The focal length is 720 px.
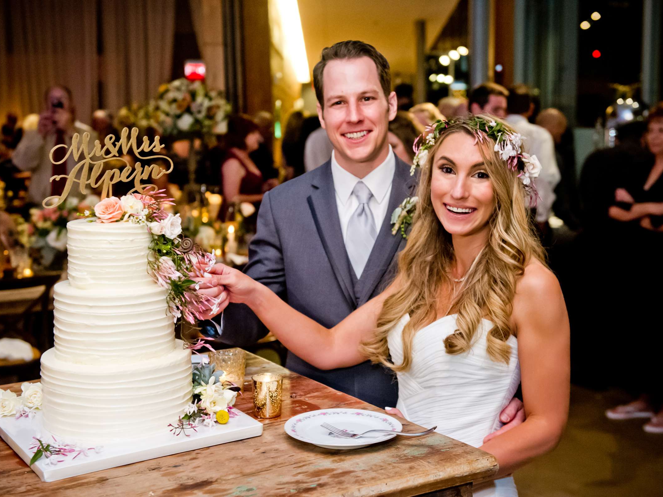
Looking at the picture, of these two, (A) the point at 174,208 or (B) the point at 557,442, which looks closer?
(B) the point at 557,442

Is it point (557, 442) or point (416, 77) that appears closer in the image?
point (557, 442)

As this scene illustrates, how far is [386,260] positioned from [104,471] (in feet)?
4.22

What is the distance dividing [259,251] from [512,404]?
1.05 metres

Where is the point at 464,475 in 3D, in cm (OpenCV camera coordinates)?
(28, 48, 153)

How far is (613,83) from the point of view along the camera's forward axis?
7.10 meters

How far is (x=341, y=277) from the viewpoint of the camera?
2.51 meters

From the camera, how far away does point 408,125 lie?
13.9 ft

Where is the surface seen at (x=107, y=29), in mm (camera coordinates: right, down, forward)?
(-2917, -2848, 9369)

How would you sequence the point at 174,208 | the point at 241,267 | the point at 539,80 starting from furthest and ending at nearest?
1. the point at 539,80
2. the point at 174,208
3. the point at 241,267

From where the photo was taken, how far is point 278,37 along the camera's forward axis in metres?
9.31

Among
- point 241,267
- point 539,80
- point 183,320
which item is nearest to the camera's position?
point 183,320

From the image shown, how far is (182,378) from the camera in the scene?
1736mm

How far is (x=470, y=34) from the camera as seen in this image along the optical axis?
8441mm

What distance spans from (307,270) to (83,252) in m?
1.02

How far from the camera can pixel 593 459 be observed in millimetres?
4263

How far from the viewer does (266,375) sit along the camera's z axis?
1911mm

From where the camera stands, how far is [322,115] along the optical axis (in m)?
2.69

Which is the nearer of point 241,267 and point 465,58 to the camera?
point 241,267

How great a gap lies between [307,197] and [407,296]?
584 millimetres

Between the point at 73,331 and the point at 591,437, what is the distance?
385cm

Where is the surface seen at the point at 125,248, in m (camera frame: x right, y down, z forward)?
(-0.48, 0.00, 1.67)

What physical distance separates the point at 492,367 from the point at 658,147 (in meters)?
3.76
